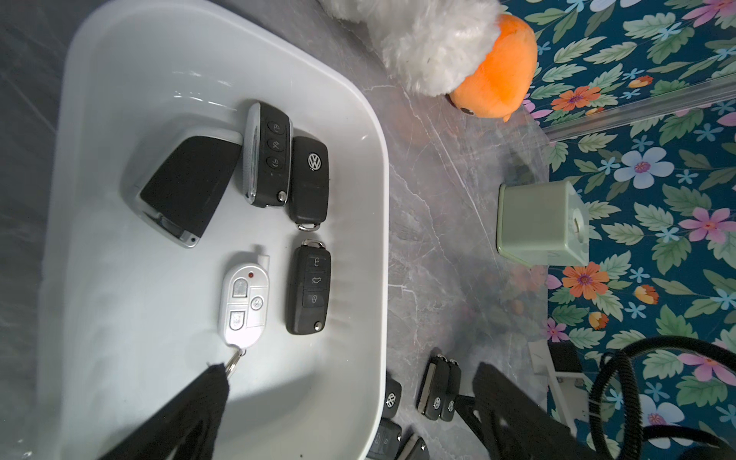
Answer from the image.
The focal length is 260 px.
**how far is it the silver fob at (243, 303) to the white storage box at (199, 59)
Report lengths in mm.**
roughly 135 millimeters

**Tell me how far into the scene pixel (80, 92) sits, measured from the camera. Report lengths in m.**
roughly 0.092 meters

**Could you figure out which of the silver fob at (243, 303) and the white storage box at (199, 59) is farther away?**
the silver fob

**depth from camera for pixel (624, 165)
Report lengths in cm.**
roughly 65.3 centimeters

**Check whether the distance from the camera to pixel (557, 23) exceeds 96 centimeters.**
no

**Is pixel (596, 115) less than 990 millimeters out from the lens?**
yes

